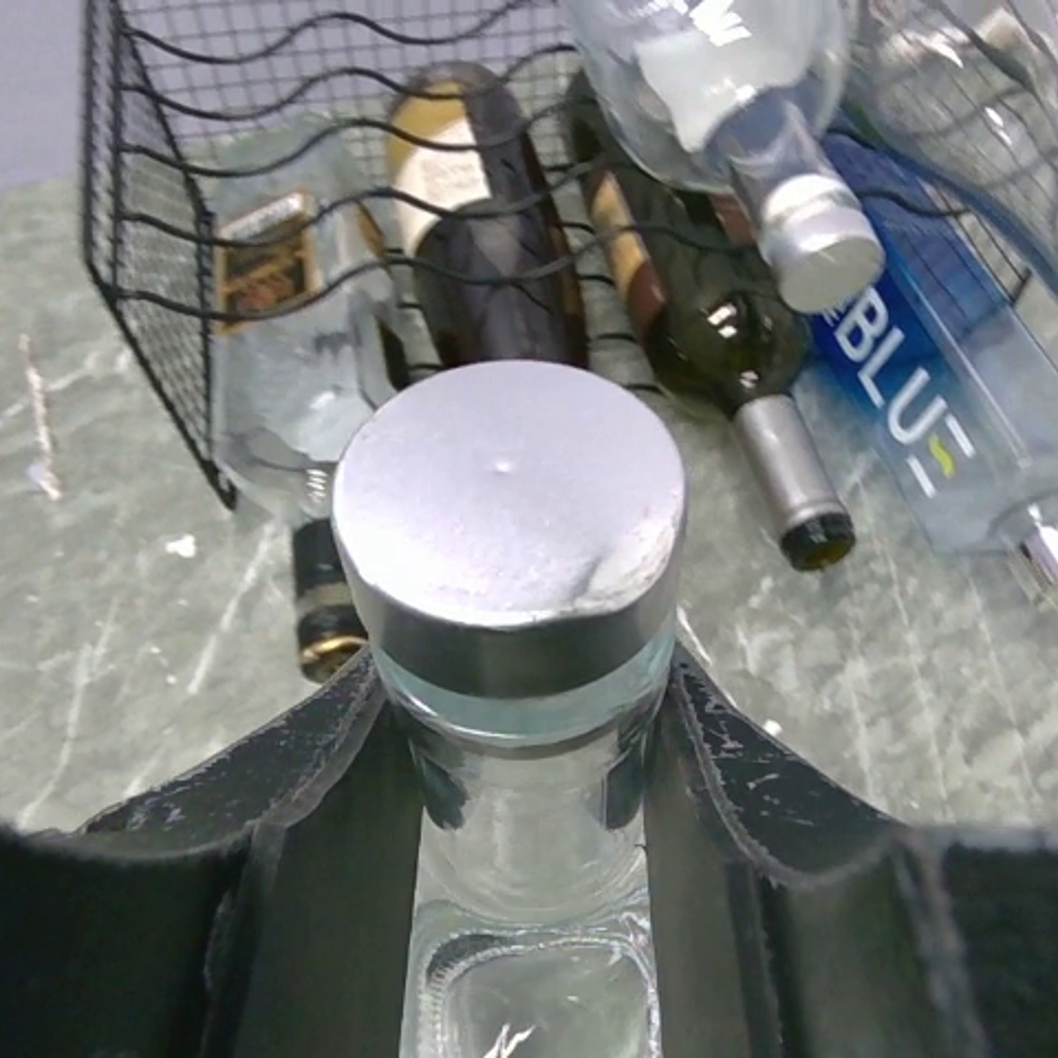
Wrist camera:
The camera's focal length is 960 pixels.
Question: If I exchange the positions of the labelled bottle at pixel x=719, y=329 and the silver cap at pixel x=512, y=494, which way does the labelled bottle at pixel x=719, y=329 travel in this photo, left or right?
Answer: Left

Question: A horizontal scan of the image sees the labelled bottle at pixel x=719, y=329 before the silver cap at pixel x=512, y=494. At which edge, right or left, does the scan finish?
Answer: Left

Question: If y increases upward from the bottom of the image, is the y of the labelled bottle at pixel x=719, y=329 minus the y of the silver cap at pixel x=512, y=494 negative or positive?
Answer: Positive

Question: When painting this scene from back to front, would the labelled bottle at pixel x=719, y=329 be painted before the silver cap at pixel x=512, y=494?
Answer: Yes

Question: With one ping from a sonar on the camera, would it pick up the echo off the silver cap at pixel x=512, y=494 before the one off the labelled bottle at pixel x=719, y=329?
Answer: Yes

